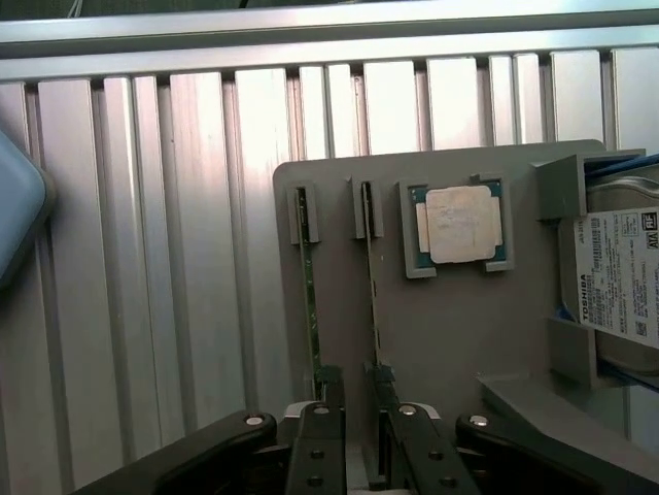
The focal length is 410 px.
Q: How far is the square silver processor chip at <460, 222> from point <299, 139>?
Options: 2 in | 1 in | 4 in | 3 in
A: 4 in
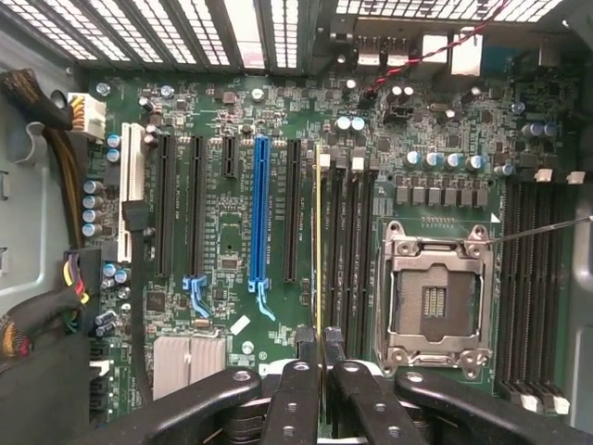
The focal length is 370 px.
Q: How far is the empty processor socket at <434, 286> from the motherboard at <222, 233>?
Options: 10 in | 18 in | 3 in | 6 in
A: 6 in
